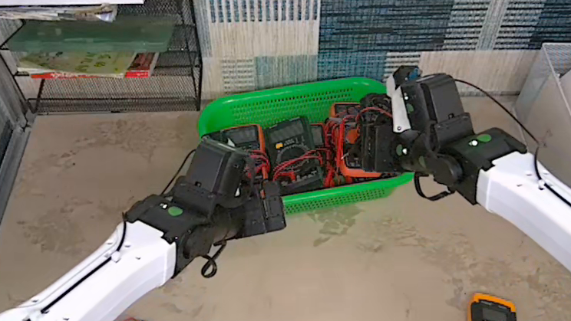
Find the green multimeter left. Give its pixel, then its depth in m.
(295, 168), 0.999 m
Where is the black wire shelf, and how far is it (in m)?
(145, 55), 1.066 m
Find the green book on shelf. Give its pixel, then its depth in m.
(69, 34), 1.010 m
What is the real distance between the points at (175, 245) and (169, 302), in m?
0.404
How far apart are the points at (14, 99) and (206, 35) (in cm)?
42.3
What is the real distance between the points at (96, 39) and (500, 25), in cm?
76.1
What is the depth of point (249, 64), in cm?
119.6
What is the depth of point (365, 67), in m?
1.215
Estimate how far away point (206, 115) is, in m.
1.119
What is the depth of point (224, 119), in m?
1.110
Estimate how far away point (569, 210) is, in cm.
55.2
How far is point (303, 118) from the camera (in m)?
1.100
